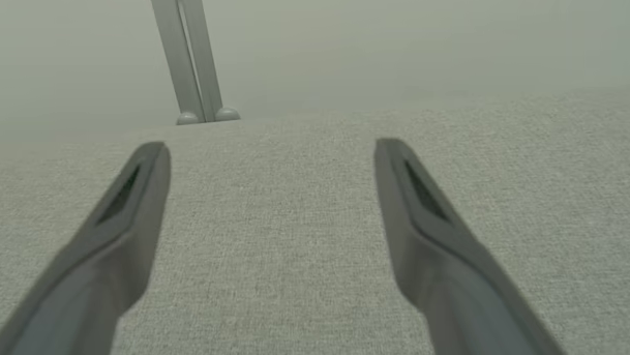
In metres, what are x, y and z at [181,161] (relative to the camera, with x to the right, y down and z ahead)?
(-0.111, -0.013, 0.419)

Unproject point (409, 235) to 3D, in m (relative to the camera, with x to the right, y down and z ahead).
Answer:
(0.016, 0.009, 0.090)

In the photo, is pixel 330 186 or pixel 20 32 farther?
pixel 20 32

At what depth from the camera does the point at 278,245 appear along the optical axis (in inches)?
12.46

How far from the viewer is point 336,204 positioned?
34.7 centimetres

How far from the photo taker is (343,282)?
289 mm

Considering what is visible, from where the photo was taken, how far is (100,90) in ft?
2.606

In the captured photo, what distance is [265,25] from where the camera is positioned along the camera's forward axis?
743 mm

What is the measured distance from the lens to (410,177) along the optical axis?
100 mm

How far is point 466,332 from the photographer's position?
2.95 inches

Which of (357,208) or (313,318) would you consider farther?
(357,208)

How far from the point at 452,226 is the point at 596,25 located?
79.8cm

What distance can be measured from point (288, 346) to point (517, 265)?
5.10 inches

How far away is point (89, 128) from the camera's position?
827 millimetres

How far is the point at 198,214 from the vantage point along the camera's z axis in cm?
34.8

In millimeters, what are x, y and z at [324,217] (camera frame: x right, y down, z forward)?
(6, 25, 336)

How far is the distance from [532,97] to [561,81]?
0.380 metres

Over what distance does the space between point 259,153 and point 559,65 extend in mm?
569

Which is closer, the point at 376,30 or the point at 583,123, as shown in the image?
the point at 583,123

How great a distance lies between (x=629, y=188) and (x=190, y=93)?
622 mm

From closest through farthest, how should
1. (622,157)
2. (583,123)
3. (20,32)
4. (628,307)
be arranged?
1. (628,307)
2. (622,157)
3. (583,123)
4. (20,32)

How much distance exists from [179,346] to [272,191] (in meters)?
0.133

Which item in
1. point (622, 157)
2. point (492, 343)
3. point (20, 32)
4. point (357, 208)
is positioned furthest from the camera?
point (20, 32)
